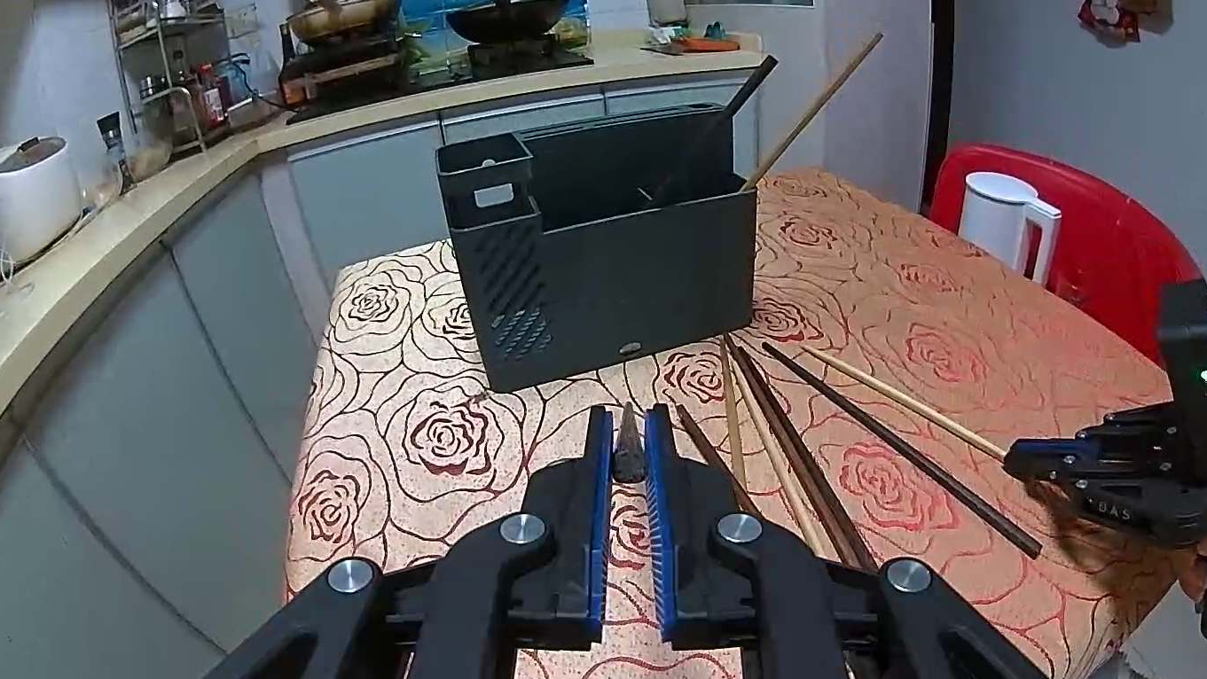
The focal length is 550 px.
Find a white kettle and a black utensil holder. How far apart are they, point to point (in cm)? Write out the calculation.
White kettle: at (1003, 208), depth ≈ 69.3 cm
Black utensil holder: at (575, 276), depth ≈ 35.3 cm
Difference in the image plane ≈ 63.6 cm
Depth difference = 69.3 - 35.3 = 34.0 cm
Total distance = √(difference in the image plane² + depth difference²) = √(63.6² + 34.0²) = 72.1 cm
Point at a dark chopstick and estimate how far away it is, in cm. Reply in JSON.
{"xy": [855, 412], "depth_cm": 32.3}
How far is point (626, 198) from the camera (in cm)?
38.4
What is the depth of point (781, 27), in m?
1.085
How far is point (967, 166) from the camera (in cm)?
85.9
